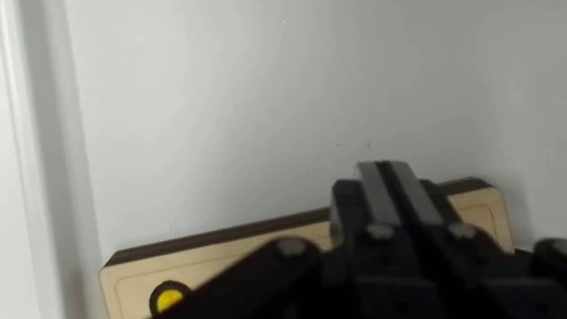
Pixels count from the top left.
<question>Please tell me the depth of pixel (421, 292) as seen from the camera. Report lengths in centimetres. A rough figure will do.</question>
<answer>Around 10 centimetres.</answer>
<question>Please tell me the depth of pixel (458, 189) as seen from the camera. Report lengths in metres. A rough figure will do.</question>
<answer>Around 0.30 metres.</answer>
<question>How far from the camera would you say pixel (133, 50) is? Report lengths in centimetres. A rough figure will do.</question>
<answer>Around 32 centimetres.</answer>
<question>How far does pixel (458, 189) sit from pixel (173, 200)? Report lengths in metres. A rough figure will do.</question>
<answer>Around 0.14 metres.</answer>
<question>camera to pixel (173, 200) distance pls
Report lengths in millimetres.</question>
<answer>Around 323 millimetres.</answer>
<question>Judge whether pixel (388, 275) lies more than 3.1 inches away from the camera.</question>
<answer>Yep.</answer>
